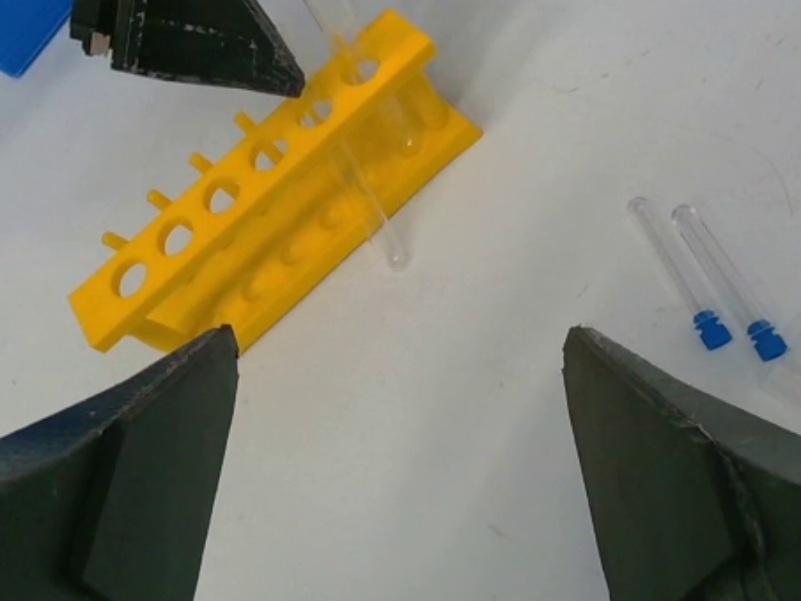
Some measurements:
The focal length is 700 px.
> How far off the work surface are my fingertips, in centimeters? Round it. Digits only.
22
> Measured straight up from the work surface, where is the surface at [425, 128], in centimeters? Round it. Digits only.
2
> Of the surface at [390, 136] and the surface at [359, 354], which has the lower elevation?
surface at [359, 354]
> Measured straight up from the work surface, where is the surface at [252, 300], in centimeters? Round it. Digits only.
2
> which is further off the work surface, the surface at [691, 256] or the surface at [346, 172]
surface at [346, 172]
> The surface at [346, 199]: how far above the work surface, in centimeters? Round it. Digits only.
2
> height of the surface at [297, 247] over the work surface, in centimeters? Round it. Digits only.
2
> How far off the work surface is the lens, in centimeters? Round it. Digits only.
35
